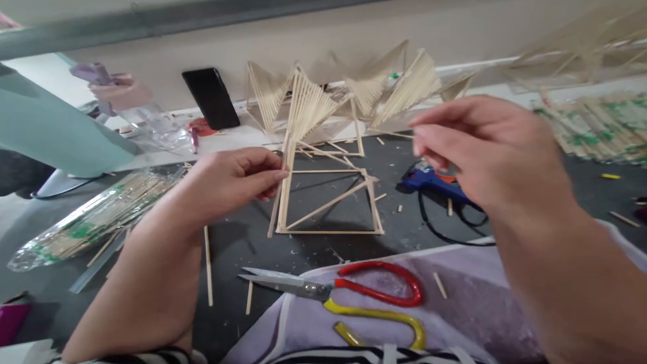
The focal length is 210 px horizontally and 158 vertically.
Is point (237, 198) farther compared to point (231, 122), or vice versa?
point (231, 122)

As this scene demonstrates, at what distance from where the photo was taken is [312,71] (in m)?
0.497

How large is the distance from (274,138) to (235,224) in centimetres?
26.2

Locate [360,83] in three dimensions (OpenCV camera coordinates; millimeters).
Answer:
(79, -286, 464)

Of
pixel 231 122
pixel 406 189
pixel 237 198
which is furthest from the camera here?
pixel 231 122

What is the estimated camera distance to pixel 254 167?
0.207 m

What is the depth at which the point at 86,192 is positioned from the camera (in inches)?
16.02

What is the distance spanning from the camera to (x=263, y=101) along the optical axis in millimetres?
456

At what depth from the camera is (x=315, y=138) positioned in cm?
48.3

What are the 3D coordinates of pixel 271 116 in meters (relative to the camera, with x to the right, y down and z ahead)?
(-0.120, -0.199, 0.467)

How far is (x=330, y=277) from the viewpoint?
280 millimetres

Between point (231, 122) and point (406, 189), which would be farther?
point (231, 122)

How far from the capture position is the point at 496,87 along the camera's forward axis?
0.564 metres

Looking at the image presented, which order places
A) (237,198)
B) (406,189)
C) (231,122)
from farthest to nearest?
(231,122) > (406,189) > (237,198)

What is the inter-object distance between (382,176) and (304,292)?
27.8cm

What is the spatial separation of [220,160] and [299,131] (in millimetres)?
267

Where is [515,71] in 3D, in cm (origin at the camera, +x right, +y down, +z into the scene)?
(48.2, -37.4, 57.3)

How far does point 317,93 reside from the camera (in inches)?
15.87

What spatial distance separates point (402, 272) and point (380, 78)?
0.488 meters

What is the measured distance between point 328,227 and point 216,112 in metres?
0.439

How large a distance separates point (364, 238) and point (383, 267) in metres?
0.055

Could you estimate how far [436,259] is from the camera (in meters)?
0.300
